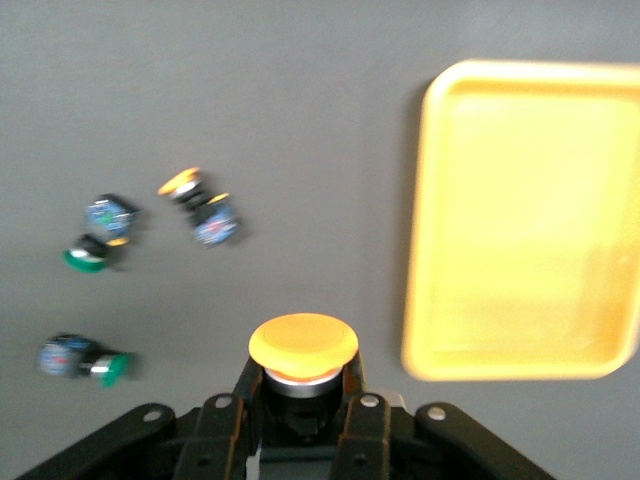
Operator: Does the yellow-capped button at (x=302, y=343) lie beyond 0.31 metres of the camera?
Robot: no
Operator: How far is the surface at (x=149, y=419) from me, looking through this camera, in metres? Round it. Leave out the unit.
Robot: 0.11
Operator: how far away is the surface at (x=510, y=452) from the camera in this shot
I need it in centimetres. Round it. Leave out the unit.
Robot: 9
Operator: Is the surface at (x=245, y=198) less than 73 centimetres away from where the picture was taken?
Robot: yes
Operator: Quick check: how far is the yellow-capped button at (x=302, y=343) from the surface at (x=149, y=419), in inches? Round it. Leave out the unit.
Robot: 2
